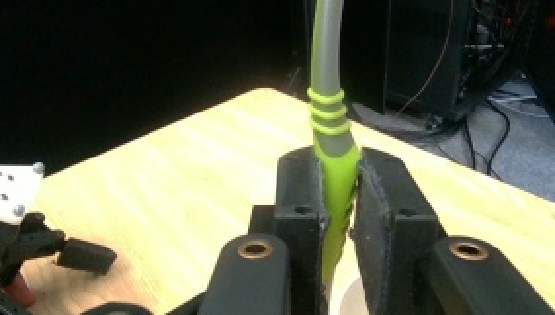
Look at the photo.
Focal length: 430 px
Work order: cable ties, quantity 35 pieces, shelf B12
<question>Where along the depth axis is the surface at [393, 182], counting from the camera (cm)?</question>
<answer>8.6 cm</answer>
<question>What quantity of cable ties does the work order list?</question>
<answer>35 pieces</answer>
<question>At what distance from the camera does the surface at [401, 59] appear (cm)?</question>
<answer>161.5 cm</answer>
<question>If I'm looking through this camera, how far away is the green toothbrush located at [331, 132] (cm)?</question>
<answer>9.4 cm</answer>
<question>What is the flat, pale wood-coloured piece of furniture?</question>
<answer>a table</answer>
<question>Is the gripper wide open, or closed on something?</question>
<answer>closed on something</answer>
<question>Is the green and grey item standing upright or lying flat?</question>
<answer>upright</answer>
